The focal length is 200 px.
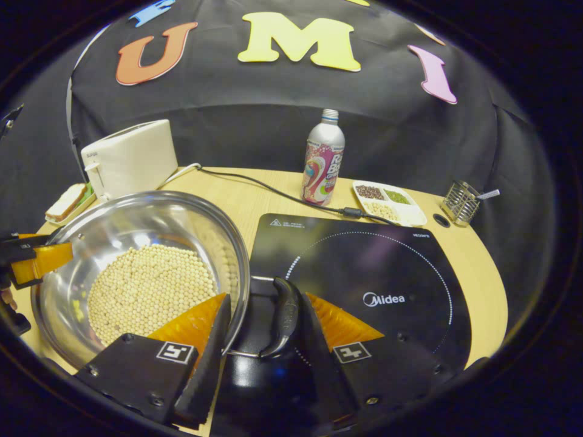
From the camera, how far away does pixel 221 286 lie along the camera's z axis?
6.92 inches

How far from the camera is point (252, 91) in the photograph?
45.0 centimetres

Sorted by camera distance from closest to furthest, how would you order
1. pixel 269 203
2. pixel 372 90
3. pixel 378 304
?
pixel 378 304
pixel 269 203
pixel 372 90

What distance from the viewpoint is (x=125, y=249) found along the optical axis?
7.42 inches

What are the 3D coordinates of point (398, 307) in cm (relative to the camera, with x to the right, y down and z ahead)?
(10.9, 9.6, 15.3)

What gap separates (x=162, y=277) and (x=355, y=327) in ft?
0.654

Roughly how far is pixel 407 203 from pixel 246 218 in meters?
0.362

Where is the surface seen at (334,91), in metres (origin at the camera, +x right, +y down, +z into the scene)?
(0.142, -0.414, 0.449)

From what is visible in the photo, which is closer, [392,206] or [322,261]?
[322,261]

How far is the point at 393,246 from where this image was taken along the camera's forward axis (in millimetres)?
227

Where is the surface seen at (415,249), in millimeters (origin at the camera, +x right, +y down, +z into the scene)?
(170, 45, 226)

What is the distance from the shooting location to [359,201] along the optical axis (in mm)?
405

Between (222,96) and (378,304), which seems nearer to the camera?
(378,304)

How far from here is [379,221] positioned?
0.333 meters

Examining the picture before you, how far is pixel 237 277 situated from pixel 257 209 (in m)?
0.215

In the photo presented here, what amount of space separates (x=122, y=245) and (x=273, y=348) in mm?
240

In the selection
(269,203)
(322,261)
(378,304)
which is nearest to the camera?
(378,304)

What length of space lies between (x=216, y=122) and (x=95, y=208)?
18.43 inches

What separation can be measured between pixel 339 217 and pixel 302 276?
194 millimetres

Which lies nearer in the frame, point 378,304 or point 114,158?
point 378,304

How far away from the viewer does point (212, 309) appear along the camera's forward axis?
107 millimetres

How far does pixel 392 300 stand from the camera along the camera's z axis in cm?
16.0

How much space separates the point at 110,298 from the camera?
0.431 feet
